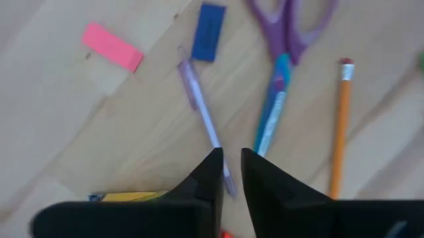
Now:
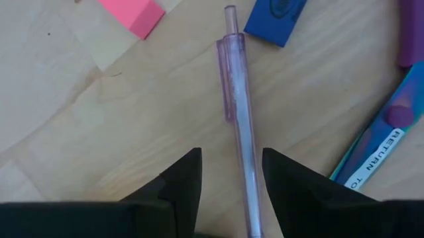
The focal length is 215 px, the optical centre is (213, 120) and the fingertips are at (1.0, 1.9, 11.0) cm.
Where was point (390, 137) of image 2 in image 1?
[280, 97]
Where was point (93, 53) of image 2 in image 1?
[101, 86]
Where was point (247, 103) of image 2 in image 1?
[202, 97]
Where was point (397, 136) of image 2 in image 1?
[283, 96]
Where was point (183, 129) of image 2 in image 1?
[166, 121]
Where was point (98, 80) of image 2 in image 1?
[107, 103]
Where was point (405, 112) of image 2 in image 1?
[282, 82]
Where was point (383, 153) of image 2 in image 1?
[279, 106]
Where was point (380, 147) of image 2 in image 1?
[276, 103]
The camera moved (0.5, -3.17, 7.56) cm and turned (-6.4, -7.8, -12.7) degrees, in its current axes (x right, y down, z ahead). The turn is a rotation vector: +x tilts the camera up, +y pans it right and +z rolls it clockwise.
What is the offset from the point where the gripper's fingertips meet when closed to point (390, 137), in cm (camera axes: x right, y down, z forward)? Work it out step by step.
Same point in image 1: (280, 97)
Lens distortion: small
Corrected for the turn = (280, 97) rotated by (6.4, 7.8, 12.7) degrees = (321, 90)
Disparity in x = 321 - 390 = -69 px
Pixels from centre = 321 - 213 = 108 px
Depth = (focal length * move right - pixels from centre * move ahead) / disparity = (215 * 0.5 - 108 * 7.56) / (-69) = (107.5 - 816.48) / (-69) = -708.98 / (-69) = 10.3 cm
Right of the camera = (x - centre x) * depth / focal length = (390 - 213) * 10.3 / 215 = 8.5 cm
Down from the camera = (y - centre y) * depth / focal length = (137 - 120) * 10.3 / 215 = 0.8 cm
From the fingertips = (right, down, depth) - fingertips = (8.5, 0.8, 10.3) - (1.0, 1.9, 11.0) = (7.5, -1.1, -0.7) cm
Between the fingers? no
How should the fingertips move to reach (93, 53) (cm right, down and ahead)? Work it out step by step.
Same point in image 1: (101, 86)
Lens distortion: small
Corrected for the turn = (101, 86) rotated by (6.4, 7.8, 12.7) degrees = (145, 43)
Disparity in x = 145 - 93 = 52 px
Pixels from centre = 145 - 213 = -68 px
Depth = (focal length * move right - pixels from centre * move ahead) / disparity = (215 * 0.5 - (-68) * 7.56) / 52 = (107.5 - (-514.08)) / 52 = 621.58 / 52 = 12.0 cm
Right of the camera = (x - centre x) * depth / focal length = (93 - 213) * 12.0 / 215 = -6.7 cm
Down from the camera = (y - centre y) * depth / focal length = (53 - 120) * 12.0 / 215 = -3.7 cm
From the fingertips = (right, down, depth) - fingertips = (-6.7, -3.7, 12.0) - (1.0, 1.9, 11.0) = (-7.7, -5.6, 1.0) cm
Between the fingers? no
